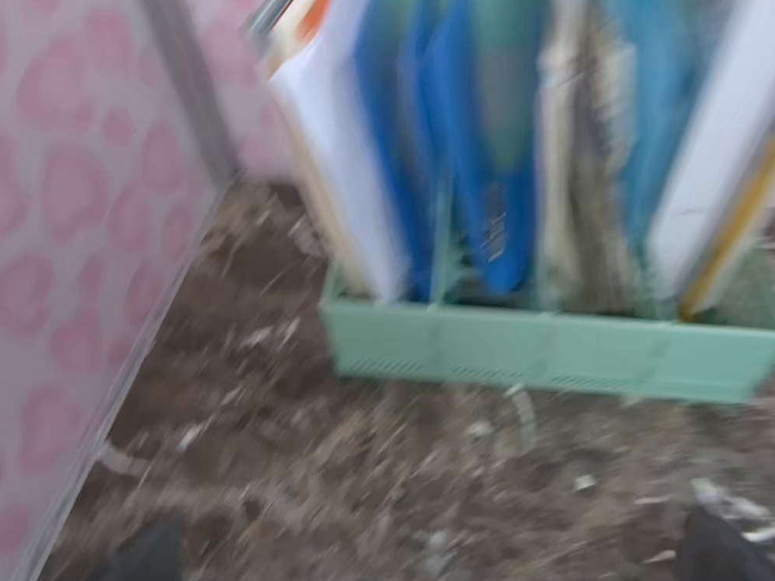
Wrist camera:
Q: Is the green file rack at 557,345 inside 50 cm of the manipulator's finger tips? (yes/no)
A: Yes.
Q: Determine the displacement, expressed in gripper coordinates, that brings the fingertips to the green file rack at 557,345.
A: 9.2 cm right; 14.2 cm down; 24.5 cm forward.
